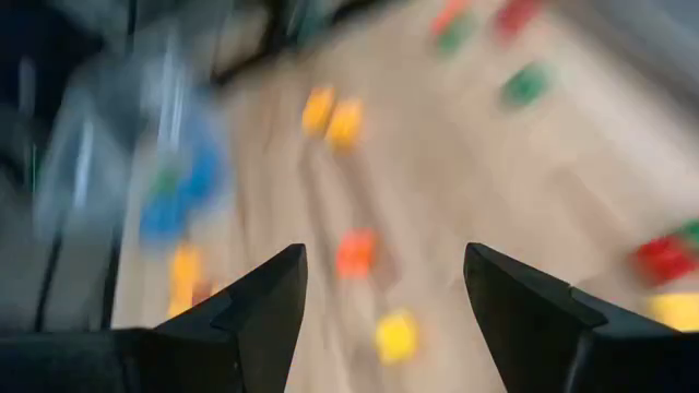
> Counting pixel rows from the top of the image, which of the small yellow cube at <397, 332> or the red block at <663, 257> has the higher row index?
the small yellow cube
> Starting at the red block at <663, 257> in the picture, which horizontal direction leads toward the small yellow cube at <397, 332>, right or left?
left
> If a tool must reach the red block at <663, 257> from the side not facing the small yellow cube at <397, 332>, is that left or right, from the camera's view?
right
